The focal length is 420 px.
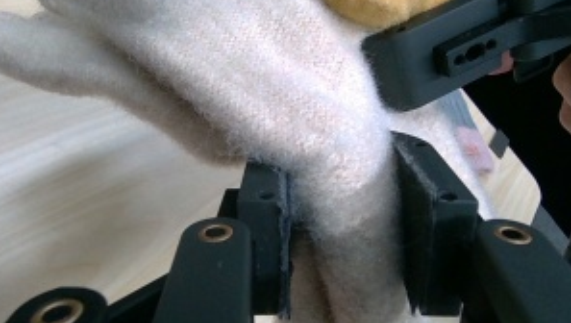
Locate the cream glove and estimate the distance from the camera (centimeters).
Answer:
(212, 54), 8.1 centimeters

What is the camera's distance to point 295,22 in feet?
0.277

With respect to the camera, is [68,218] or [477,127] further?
[477,127]

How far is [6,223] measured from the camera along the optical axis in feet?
0.719

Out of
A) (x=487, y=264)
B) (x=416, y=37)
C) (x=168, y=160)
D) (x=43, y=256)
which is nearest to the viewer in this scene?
(x=487, y=264)

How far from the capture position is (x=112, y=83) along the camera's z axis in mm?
90

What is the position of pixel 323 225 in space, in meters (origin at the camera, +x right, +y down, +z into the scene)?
(0.008, 0.013, 0.086)

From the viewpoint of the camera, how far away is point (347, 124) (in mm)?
83

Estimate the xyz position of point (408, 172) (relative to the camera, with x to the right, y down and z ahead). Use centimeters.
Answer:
(2.5, 0.2, 8.3)

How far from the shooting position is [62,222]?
232mm

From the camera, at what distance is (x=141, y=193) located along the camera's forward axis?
260mm

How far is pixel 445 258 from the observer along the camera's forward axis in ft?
0.240

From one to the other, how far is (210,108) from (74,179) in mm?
195

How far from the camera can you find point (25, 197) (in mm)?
229

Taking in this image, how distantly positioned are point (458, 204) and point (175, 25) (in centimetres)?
6.2

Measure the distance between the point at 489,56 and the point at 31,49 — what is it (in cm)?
11.4

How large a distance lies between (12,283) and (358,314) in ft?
0.634
